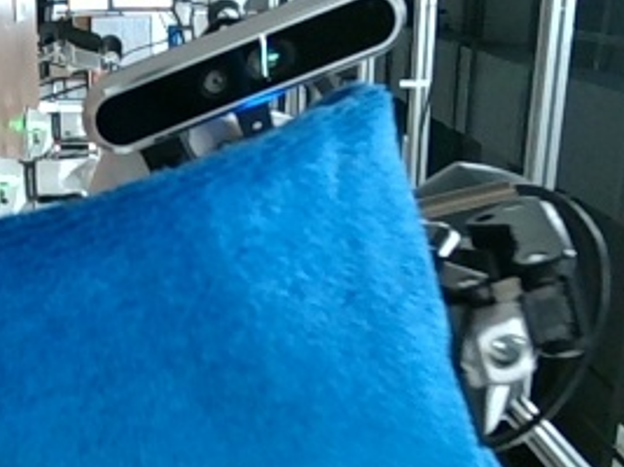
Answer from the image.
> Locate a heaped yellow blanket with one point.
I can't tell, because I don't see any heaped yellow blanket.
> At which pixel can you see the towel, and how far away, in cm?
<125, 449>, 15.7 cm
